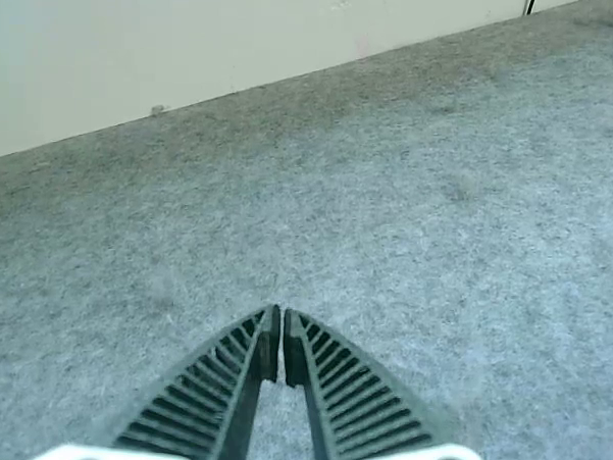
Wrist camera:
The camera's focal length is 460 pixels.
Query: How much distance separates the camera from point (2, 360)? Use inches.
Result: 9.5 inches
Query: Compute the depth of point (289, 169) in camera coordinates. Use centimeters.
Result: 33.0 centimeters
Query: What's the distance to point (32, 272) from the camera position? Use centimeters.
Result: 28.8 centimeters
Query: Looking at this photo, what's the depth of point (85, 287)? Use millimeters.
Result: 273 millimeters
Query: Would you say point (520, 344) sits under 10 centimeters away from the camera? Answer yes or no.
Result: No
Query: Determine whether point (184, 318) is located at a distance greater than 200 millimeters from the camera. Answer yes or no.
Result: Yes
